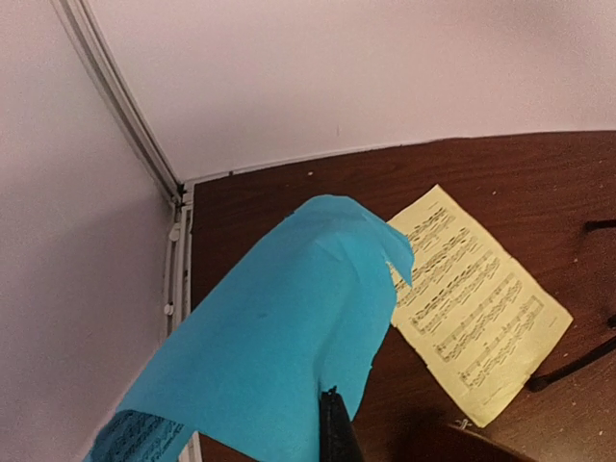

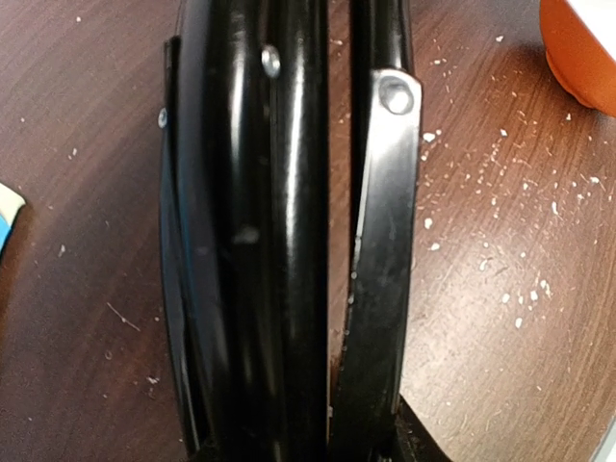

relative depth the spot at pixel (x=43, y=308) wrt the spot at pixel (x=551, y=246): -2 centimetres
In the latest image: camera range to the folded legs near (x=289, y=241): 5 centimetres
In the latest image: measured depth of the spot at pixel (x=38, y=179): 12 centimetres
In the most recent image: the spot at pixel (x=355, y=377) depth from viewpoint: 6 centimetres
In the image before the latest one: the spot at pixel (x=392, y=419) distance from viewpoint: 32 centimetres
